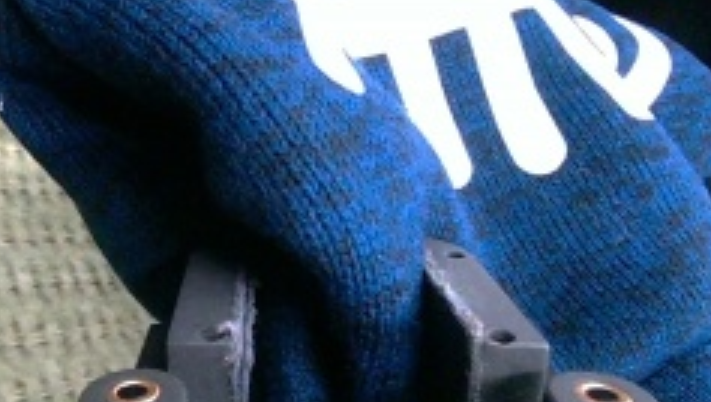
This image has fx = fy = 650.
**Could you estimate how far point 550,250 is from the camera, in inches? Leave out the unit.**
5.6

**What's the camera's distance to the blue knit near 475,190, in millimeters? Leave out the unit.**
147

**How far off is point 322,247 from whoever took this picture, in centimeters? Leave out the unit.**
8.5

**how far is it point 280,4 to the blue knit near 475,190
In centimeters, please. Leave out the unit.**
5.9

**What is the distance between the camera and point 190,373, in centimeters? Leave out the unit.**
7.2

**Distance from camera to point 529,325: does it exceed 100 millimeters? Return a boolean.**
false

